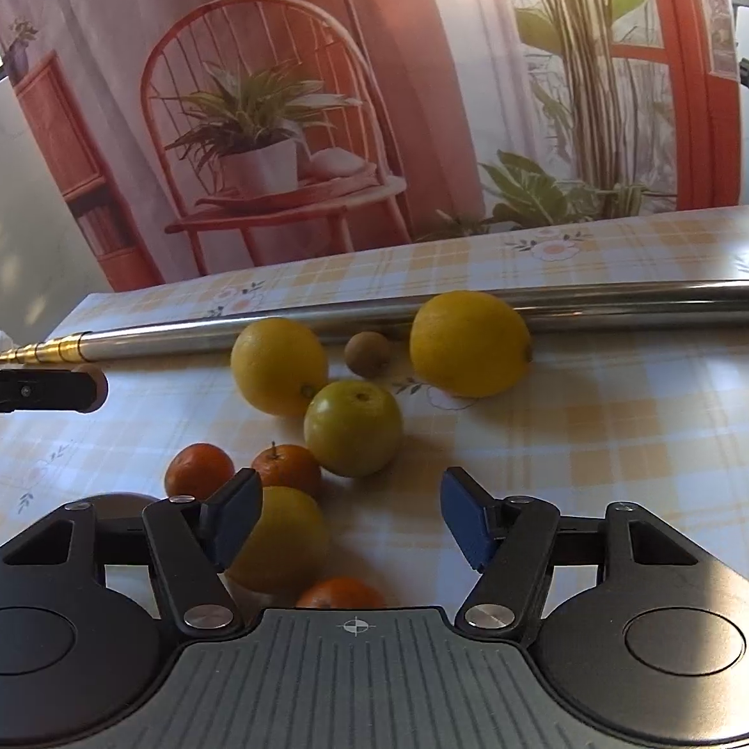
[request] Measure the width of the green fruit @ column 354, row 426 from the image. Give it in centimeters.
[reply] 4.7 cm
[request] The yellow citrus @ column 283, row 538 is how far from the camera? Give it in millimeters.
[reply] 178 mm
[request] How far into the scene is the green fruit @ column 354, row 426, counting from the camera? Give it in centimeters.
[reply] 21.4 cm
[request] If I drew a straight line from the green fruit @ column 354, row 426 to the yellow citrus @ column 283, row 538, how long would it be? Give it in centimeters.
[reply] 6.1 cm
